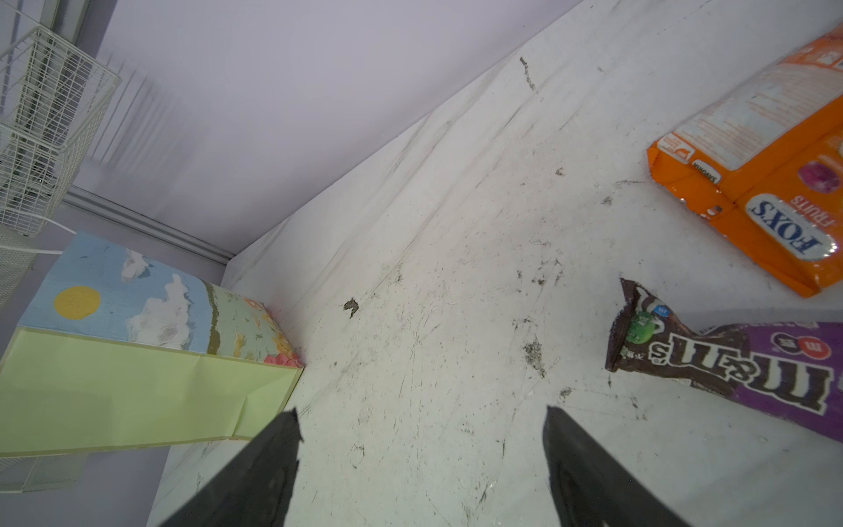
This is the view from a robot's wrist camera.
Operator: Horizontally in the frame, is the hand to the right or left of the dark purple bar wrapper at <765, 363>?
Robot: left
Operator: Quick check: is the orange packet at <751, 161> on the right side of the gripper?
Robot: yes
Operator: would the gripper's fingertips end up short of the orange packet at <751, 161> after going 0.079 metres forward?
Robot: yes
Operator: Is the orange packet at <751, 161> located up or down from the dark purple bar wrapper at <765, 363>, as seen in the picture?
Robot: up
